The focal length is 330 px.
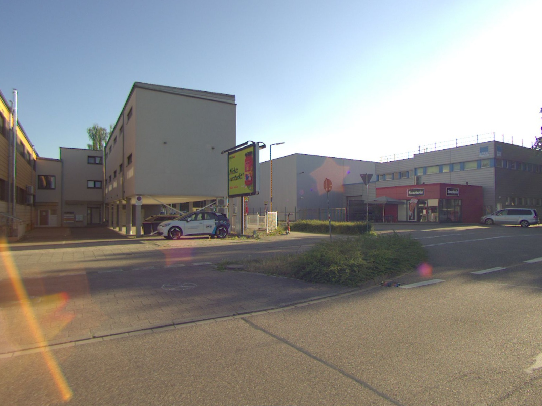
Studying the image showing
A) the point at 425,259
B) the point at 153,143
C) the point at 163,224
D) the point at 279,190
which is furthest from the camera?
the point at 279,190

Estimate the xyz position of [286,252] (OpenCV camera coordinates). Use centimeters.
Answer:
(49, 154, 1087)

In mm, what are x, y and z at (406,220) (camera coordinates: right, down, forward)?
(13505, 1709, 33199)

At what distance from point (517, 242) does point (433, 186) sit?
2016 centimetres

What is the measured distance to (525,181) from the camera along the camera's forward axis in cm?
4035

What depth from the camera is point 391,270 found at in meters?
8.56

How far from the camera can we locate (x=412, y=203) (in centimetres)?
3531

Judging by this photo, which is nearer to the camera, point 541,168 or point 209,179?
point 209,179

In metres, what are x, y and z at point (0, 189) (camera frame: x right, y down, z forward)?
(-17.54, -0.82, 21.59)

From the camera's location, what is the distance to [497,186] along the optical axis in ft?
121

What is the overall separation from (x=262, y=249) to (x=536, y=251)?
31.5 feet

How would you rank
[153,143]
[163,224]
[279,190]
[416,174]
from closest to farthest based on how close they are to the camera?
[163,224] < [153,143] < [416,174] < [279,190]

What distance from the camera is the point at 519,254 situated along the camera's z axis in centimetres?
1095

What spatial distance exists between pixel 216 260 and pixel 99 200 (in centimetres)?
3920

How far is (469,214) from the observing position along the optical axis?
3589 cm

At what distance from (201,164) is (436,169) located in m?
31.3

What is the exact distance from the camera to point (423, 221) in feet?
108

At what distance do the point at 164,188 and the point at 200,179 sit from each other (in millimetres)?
2643

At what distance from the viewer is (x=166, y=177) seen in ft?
74.4

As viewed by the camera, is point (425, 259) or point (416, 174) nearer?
point (425, 259)

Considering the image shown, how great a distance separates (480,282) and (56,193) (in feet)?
148

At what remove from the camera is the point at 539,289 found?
630cm

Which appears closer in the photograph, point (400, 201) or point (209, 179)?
point (209, 179)
